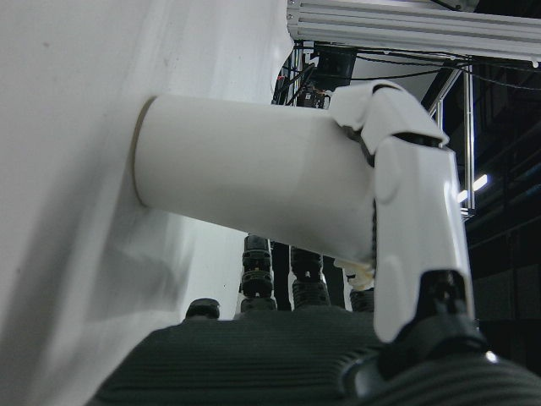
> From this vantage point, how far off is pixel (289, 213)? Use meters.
0.144 meters
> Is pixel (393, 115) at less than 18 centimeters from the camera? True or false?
true
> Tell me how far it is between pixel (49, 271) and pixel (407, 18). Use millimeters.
658 millimeters
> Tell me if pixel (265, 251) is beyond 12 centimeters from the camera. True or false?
true
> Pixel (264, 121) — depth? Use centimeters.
15.4 centimeters
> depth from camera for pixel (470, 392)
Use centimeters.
6.7 centimeters
